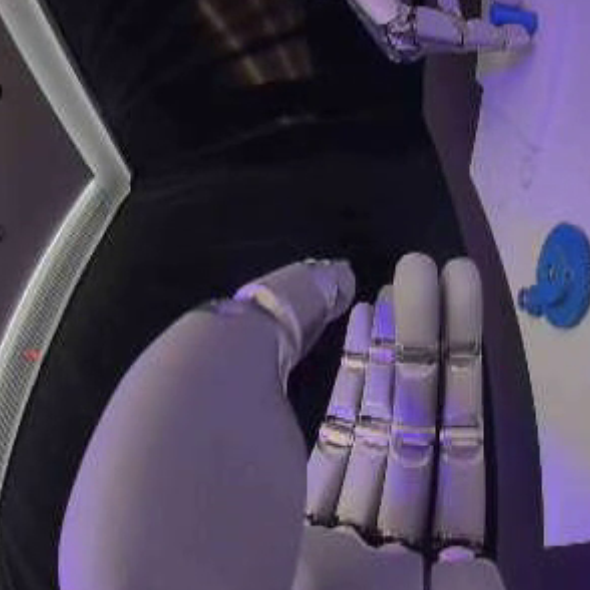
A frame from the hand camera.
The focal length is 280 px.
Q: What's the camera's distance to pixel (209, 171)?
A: 1.32 m.
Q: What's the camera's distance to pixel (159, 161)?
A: 1.60 m.
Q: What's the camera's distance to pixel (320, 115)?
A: 1.21 m.
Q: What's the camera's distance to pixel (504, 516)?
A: 0.20 m.
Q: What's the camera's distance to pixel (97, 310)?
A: 1.16 m.
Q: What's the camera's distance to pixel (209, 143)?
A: 1.45 m.
